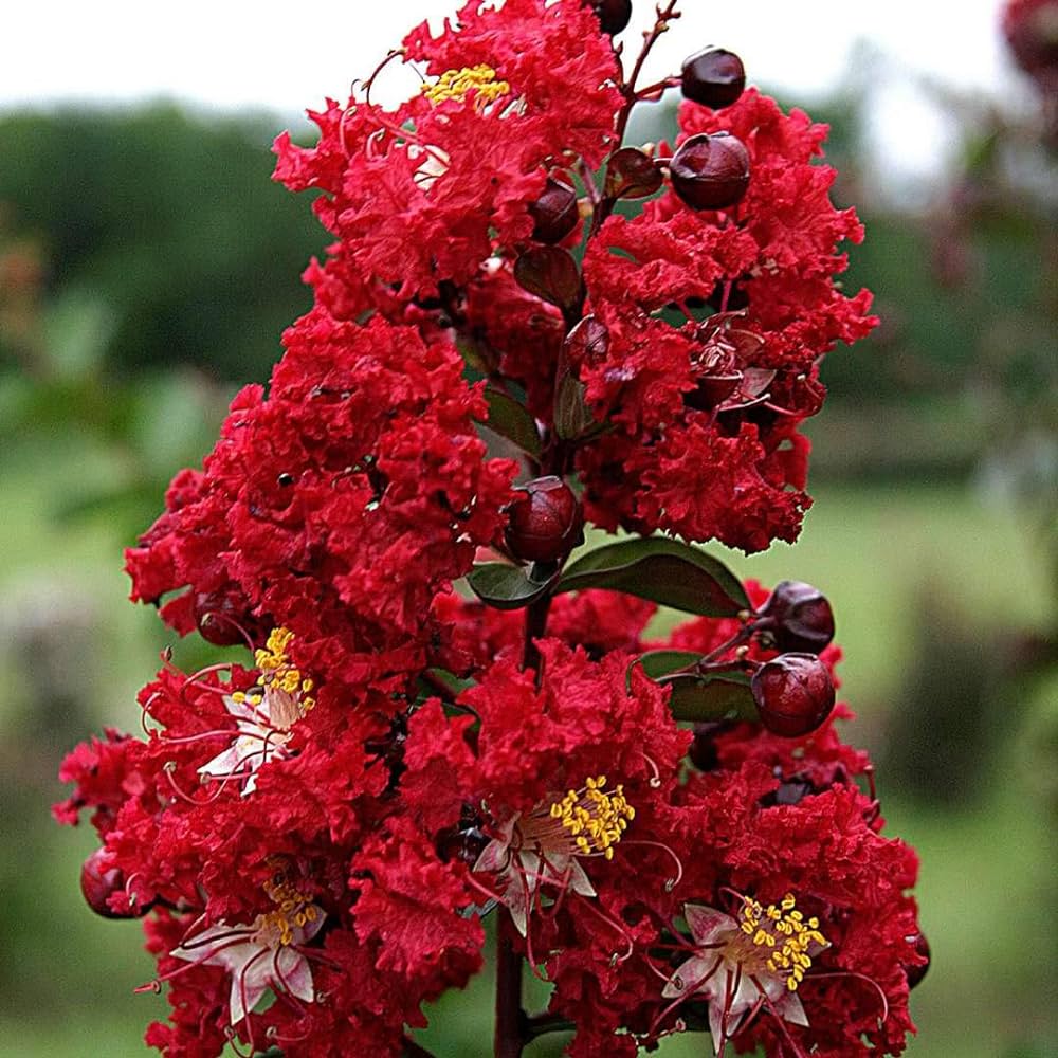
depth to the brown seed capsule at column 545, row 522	10.5 inches
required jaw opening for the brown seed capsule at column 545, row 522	0.4 inches
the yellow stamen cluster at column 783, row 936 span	0.4 inches
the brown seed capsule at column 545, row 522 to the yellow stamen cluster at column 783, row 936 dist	2.2 inches
